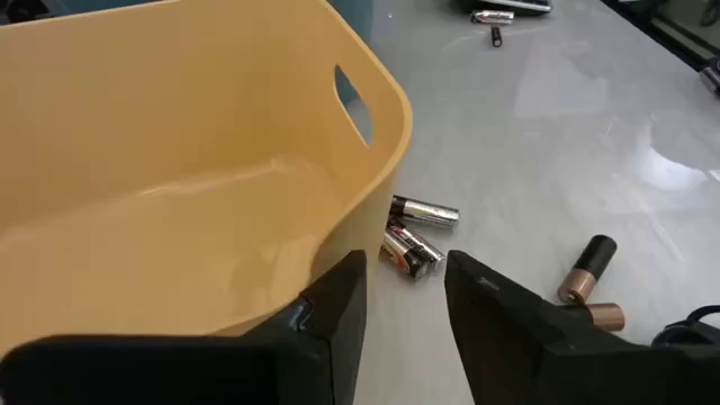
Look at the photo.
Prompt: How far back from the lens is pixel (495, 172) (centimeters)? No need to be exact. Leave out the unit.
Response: 29

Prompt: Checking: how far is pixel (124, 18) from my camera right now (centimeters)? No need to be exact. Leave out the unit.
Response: 20

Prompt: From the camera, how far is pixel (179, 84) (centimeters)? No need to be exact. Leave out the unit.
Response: 23

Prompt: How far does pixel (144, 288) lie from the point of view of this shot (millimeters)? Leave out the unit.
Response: 222

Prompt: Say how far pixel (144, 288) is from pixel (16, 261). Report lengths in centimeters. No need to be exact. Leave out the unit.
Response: 9

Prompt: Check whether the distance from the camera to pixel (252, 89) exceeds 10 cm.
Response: Yes.

